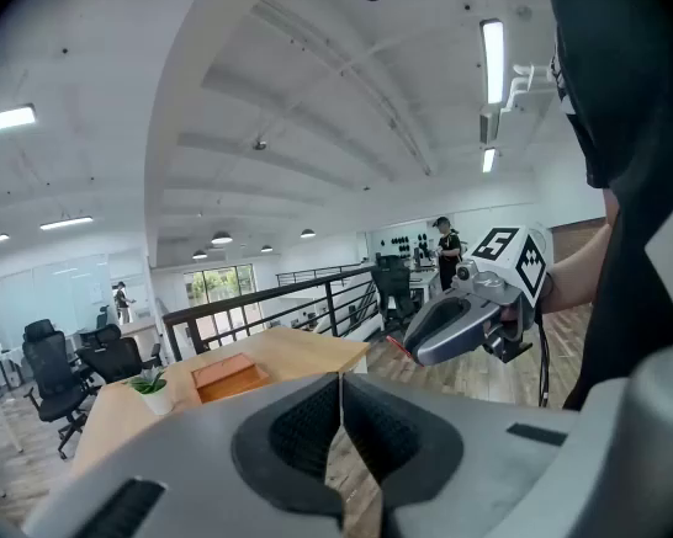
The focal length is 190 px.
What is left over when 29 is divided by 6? A remainder of 5
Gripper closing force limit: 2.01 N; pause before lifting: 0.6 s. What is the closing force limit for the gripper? The closing force limit is 2.01 N.
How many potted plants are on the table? There is one potted plant on the table.
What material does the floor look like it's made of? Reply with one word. Wood
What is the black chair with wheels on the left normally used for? Sitting at a desk
Work out how far the box seen at (228, 374) is from the camera's viewpoint. approx. 0.58 metres
